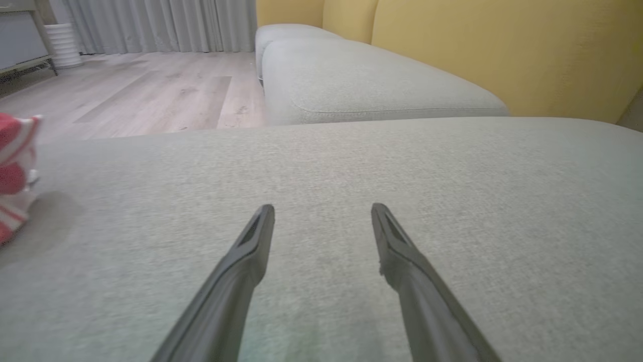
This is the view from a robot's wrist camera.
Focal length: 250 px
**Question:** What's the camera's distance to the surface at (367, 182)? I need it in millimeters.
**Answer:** About 190 millimeters from the camera.

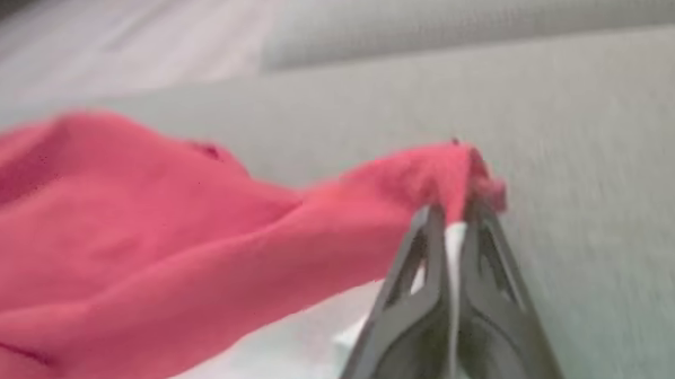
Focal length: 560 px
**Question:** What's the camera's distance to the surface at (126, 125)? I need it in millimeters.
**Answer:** About 229 millimeters from the camera.

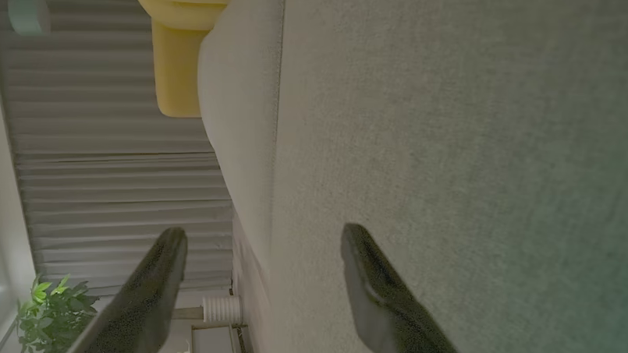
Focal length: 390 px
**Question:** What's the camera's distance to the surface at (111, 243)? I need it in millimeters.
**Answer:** About 3689 millimeters from the camera.

